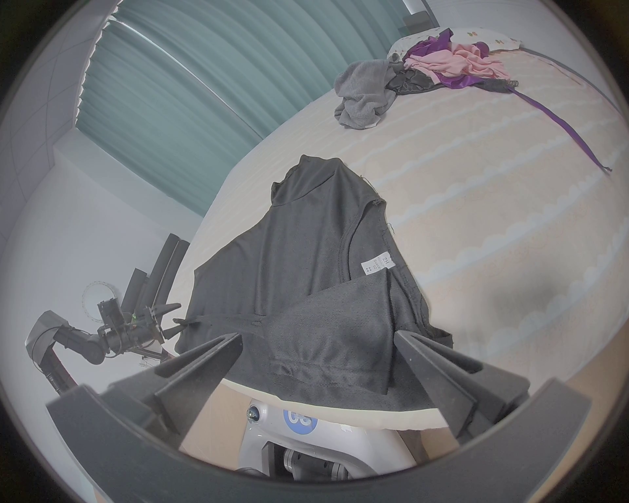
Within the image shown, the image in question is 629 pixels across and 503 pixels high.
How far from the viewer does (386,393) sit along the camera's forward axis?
101 millimetres

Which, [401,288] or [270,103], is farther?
[270,103]

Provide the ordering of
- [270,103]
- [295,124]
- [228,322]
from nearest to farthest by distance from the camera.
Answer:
1. [228,322]
2. [295,124]
3. [270,103]

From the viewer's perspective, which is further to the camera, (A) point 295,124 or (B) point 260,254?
(A) point 295,124

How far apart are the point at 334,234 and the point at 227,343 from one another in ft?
0.567

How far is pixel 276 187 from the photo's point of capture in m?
0.390

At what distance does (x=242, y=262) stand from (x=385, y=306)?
298mm

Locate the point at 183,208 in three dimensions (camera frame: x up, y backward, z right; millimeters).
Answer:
(652, -2132, -1979)

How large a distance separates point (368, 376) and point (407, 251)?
123mm

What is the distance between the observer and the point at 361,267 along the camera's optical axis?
179mm

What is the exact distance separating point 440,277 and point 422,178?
131mm

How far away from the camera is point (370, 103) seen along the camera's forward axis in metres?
0.275

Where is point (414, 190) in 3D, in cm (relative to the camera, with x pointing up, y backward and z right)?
(7.6, -18.4, 12.4)

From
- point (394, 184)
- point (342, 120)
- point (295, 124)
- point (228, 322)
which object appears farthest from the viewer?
point (295, 124)

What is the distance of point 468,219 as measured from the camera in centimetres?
13.1

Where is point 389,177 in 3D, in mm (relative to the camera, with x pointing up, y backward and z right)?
(105, -217, 107)

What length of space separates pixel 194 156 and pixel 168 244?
1161mm

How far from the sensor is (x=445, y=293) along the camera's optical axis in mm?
121

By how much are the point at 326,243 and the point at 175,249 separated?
8.124ft

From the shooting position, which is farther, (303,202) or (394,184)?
(303,202)

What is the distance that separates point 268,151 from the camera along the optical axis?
0.763m

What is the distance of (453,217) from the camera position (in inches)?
5.58

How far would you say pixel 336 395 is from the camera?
125 millimetres
